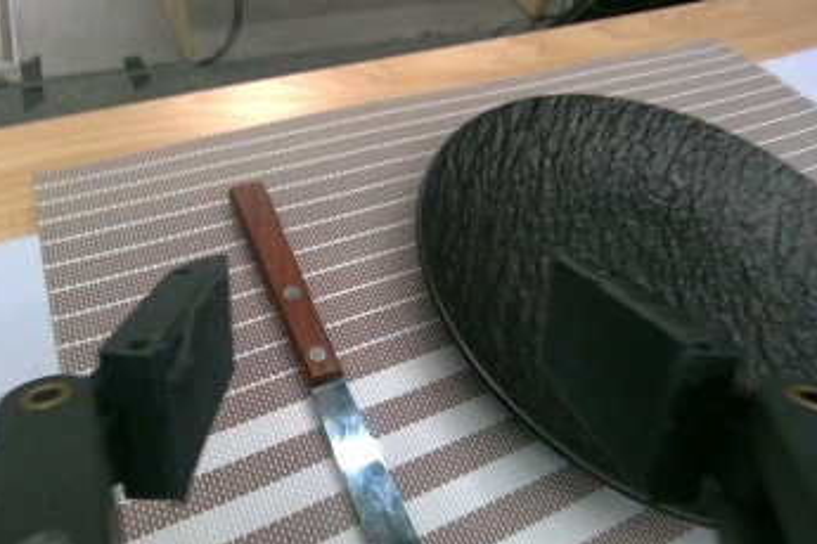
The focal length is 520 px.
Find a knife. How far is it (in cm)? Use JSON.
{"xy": [375, 497], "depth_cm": 16.5}
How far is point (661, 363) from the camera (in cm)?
7.6
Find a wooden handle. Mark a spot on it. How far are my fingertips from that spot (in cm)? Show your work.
Where the fingertips would meet: pixel (382, 293), depth: about 11.2 cm
Wooden handle: pixel (249, 197), depth: about 22.2 cm
Ahead = object depth - fingertip depth = 22.2 - 11.2 = 11.0 cm
Right of the fingertips: about -4.7 cm
Down from the fingertips: about -3.9 cm
Total distance = sqrt(ahead^2 + right^2 + down^2) = sqrt(11.0^2 + (-4.7)^2 + (-3.9)^2) = 12.6 cm
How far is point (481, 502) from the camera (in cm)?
17.0
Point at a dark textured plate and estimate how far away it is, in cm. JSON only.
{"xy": [600, 180], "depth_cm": 24.7}
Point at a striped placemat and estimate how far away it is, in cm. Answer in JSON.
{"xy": [505, 504], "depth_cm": 17.0}
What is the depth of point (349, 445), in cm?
17.3
